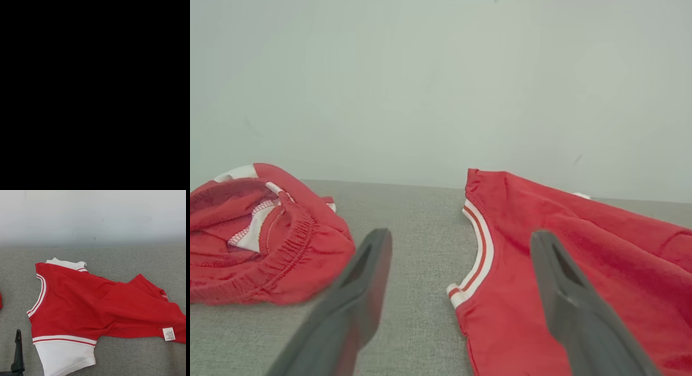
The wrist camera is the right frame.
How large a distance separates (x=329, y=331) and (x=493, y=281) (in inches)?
8.54

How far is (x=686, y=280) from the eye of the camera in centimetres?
24.8

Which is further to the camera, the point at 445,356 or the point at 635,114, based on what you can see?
the point at 635,114

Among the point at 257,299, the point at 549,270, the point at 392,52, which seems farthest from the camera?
the point at 392,52

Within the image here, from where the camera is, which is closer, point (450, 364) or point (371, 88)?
point (450, 364)

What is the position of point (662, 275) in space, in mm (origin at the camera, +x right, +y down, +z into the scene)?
(167, 66, 256)

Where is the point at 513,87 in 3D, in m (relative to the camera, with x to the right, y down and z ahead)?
(0.122, -0.171, 0.600)

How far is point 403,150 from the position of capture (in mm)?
646

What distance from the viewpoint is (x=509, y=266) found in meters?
0.294

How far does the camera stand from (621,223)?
32.5 cm

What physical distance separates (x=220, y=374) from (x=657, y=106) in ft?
2.302

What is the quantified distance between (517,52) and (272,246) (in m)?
0.475

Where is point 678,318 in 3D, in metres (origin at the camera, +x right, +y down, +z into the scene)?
(0.174, 0.096, 0.246)

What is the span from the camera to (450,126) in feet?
2.057

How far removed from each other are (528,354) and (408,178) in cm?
48.4

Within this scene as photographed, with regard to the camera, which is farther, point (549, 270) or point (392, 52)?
point (392, 52)

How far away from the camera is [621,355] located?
6.5cm

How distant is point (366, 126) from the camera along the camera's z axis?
631mm

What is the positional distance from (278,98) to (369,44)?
0.186 m

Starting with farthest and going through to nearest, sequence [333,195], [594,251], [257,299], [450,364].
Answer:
[333,195] → [594,251] → [257,299] → [450,364]

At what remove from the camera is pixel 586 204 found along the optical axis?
339 mm

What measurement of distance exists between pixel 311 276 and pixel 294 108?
44.7 centimetres

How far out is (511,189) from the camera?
13.46 inches
